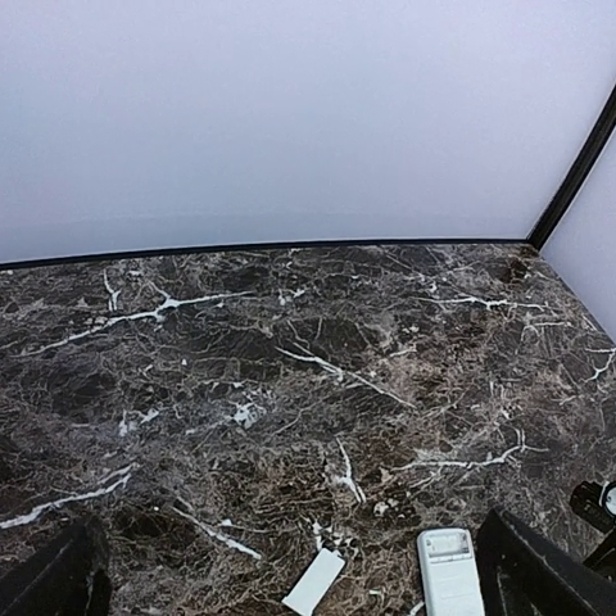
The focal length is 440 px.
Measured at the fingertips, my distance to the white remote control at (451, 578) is 12.9 inches.
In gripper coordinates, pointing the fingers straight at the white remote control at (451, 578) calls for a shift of 5.7 inches right and 10.2 inches down.
